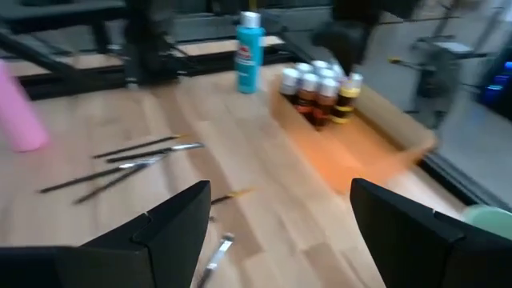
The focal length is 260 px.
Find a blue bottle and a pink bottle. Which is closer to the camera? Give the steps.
Blue bottle: at (250, 31), depth ≈ 49.7 cm
Pink bottle: at (26, 134), depth ≈ 38.8 cm
Compare the depths: 38.8 < 49.7
Answer: pink bottle
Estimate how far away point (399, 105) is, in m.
2.184
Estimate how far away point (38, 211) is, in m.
0.333
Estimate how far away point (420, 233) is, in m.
0.067
